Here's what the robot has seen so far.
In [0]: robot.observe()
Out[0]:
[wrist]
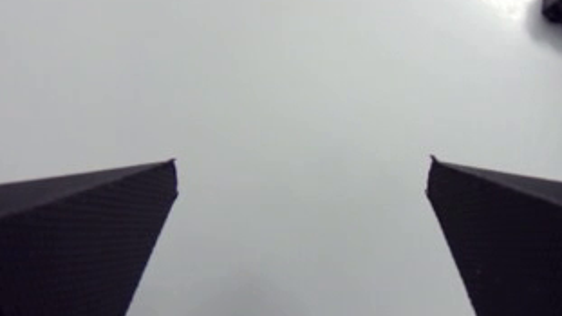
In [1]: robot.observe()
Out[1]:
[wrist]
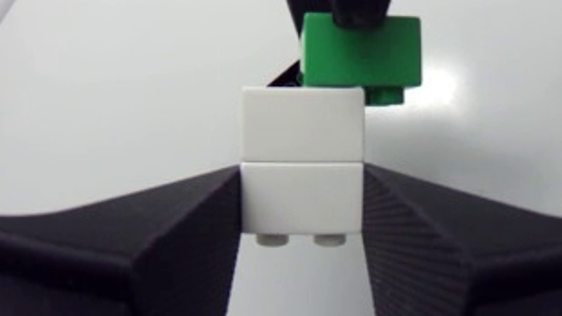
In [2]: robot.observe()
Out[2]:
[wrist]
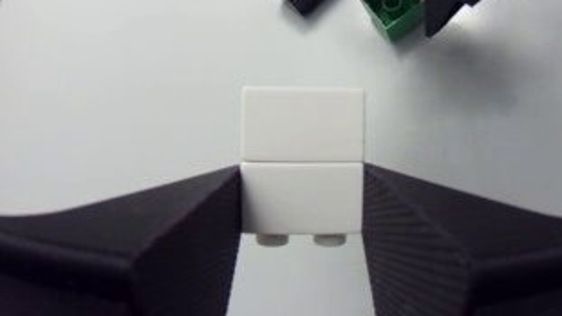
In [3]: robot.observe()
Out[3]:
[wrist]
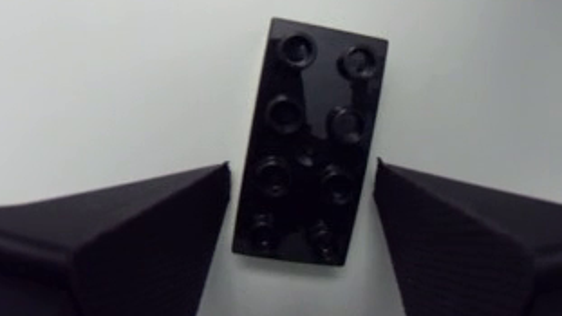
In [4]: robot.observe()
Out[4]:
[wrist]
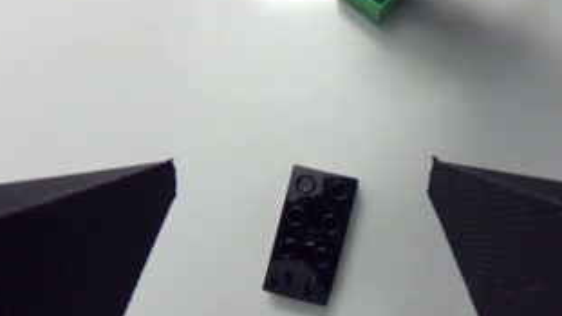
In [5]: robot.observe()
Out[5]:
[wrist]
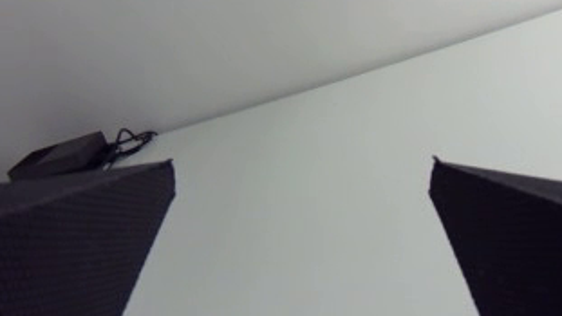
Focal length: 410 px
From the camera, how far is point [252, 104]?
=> ~32.6 inches
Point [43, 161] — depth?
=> ~30.4 inches
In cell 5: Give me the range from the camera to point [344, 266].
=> ~13.8 inches
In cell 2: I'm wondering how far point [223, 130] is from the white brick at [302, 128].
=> ~8.0 inches
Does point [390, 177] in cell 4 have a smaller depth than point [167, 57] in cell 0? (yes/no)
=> yes
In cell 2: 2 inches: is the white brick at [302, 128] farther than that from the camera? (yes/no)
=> yes
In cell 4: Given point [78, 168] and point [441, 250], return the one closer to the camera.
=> point [441, 250]
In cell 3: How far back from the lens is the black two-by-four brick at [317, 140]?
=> ~5.1 inches
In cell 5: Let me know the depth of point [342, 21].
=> ~28.9 inches
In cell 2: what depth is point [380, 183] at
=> ~3.6 inches
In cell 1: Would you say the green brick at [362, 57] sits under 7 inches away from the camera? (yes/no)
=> yes
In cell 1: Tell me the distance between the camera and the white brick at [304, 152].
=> ~4.2 inches
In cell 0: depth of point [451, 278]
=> ~8.5 inches
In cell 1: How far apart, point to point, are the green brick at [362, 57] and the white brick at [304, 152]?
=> ~1.2 inches
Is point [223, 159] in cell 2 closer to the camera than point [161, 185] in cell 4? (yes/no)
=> no
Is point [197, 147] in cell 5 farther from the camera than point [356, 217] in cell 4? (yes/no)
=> yes
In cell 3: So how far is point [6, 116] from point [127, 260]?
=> ~3.3 inches
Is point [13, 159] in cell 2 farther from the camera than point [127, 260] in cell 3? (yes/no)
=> yes
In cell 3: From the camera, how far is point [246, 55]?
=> ~4.6 inches
